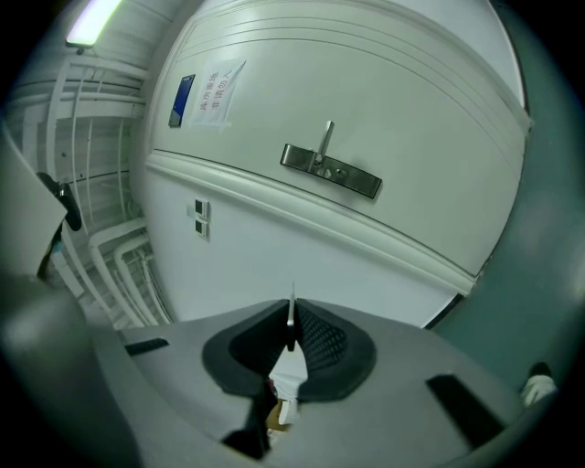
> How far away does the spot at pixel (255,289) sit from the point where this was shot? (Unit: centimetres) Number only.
68.9
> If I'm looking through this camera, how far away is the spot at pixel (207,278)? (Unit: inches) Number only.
30.7
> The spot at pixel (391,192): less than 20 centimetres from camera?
Nope.
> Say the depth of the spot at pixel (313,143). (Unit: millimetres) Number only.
385
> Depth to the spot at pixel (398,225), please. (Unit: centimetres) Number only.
40.9
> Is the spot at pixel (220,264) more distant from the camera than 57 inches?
Nope.
